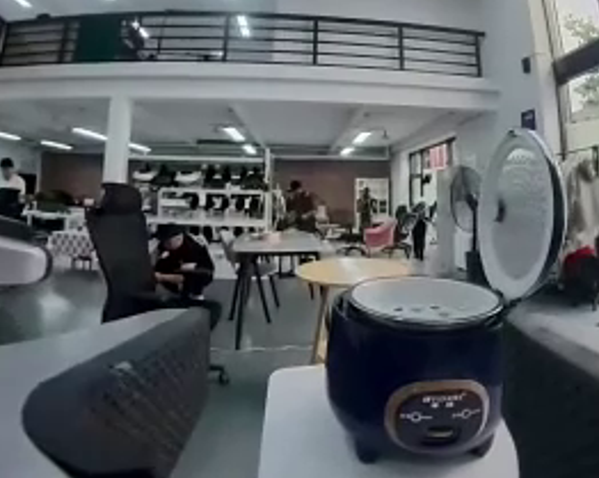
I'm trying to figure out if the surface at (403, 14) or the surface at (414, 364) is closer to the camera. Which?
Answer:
surface at (414, 364)
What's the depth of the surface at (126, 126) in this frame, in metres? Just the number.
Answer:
5.9
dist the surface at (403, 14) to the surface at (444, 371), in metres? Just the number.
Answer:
6.9
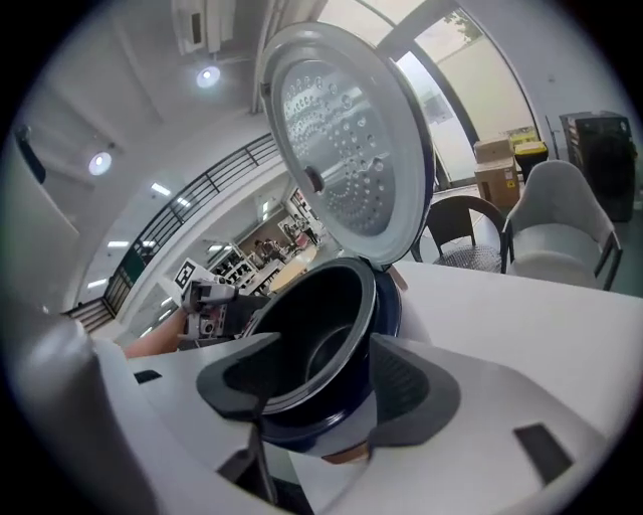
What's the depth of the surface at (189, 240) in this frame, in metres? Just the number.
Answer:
3.9
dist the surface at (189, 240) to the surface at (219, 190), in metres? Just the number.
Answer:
1.9
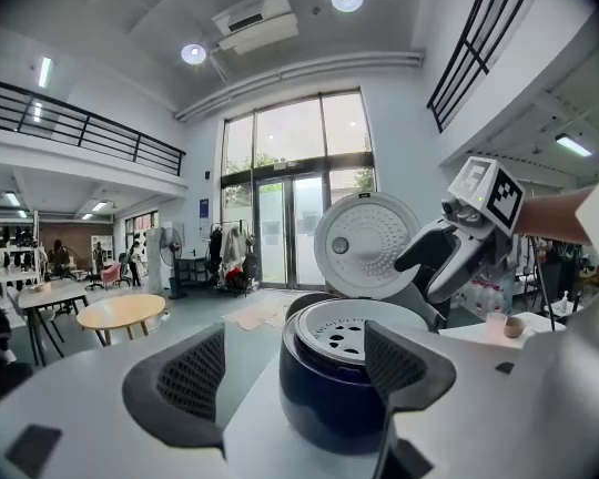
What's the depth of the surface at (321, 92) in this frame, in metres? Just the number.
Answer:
3.9
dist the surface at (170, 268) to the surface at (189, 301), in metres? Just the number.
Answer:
1.6
